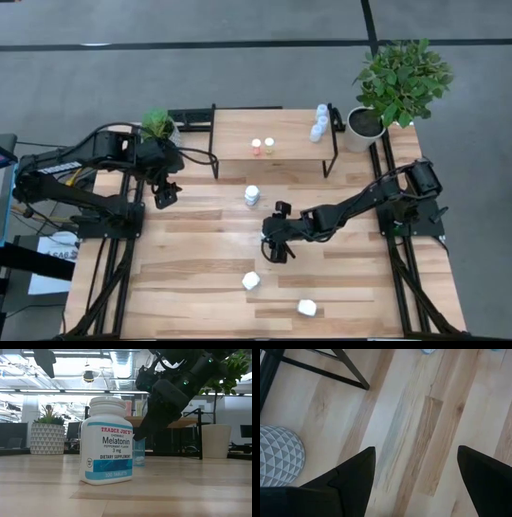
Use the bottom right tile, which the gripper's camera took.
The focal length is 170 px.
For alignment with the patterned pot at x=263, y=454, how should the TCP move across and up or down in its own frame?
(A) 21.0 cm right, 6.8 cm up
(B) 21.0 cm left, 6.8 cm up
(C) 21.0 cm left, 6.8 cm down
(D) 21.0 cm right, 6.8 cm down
(C)
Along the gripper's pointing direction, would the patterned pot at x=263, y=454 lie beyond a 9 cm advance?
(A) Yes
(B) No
(A)
